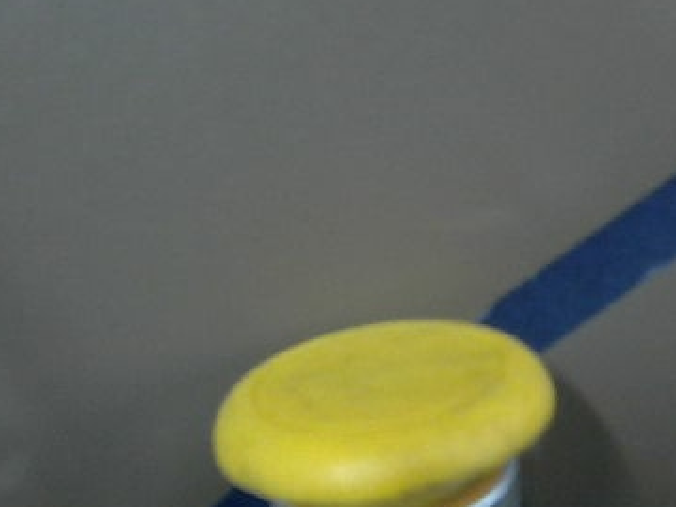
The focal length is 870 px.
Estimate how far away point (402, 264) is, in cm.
12.5
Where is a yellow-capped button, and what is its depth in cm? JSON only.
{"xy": [388, 419], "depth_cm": 10.3}
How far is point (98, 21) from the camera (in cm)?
11.9
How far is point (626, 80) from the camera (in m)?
0.12
